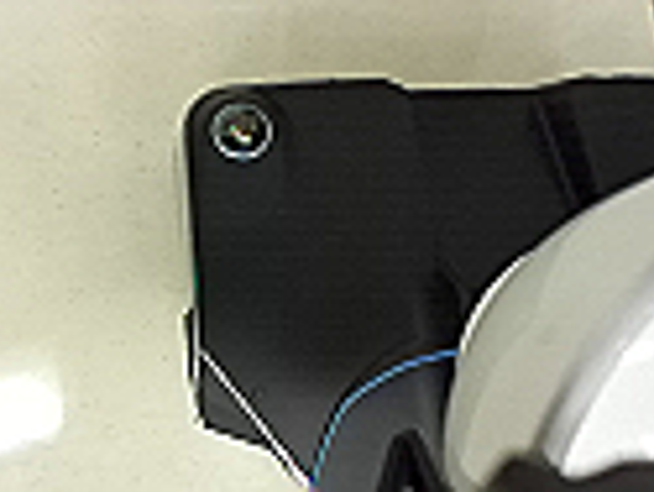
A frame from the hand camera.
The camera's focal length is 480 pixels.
The point at column 190, row 321 is at a depth of 45.6 cm.
The point at column 238, row 342 appears at a camera distance of 41.1 cm.
The photo places the point at column 551, row 117 at a depth of 54.1 cm.
Looking through the camera, the point at column 133, row 49 is about 75.0 cm away.
